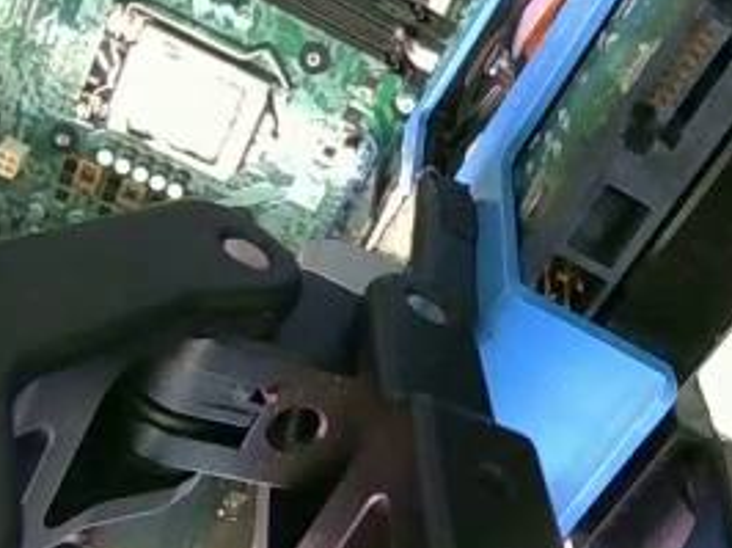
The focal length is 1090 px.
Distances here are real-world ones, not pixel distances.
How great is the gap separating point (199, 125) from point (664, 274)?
12.75 inches

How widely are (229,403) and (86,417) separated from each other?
0.046 feet

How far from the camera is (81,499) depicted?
104mm

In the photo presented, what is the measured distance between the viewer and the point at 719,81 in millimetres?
116

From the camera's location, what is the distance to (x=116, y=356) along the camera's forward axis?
0.309ft

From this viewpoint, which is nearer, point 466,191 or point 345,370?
point 345,370

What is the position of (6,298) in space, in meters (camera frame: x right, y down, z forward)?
(-0.028, 0.002, 0.088)

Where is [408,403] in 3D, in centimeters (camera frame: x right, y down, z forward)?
(0.4, 1.1, 9.3)

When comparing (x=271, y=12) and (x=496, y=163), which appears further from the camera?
(x=271, y=12)

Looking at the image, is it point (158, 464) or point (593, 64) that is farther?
point (593, 64)

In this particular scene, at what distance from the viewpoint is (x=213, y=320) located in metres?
0.102

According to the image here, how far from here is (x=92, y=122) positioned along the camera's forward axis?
434mm

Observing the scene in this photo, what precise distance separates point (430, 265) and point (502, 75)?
80 millimetres

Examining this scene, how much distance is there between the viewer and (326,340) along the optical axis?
0.369 ft

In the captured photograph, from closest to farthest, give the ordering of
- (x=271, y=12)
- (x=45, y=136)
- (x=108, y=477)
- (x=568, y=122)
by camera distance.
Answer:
(x=108, y=477) < (x=568, y=122) < (x=271, y=12) < (x=45, y=136)

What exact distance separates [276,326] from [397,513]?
0.097 feet

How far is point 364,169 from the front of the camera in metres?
0.438

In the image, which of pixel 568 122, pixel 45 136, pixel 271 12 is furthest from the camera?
pixel 45 136

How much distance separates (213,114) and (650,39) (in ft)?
1.042

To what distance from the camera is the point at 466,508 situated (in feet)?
0.272

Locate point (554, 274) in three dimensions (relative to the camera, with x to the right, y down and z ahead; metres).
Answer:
(0.023, 0.000, 0.131)

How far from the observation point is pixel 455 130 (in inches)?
8.45

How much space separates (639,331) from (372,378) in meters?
0.041
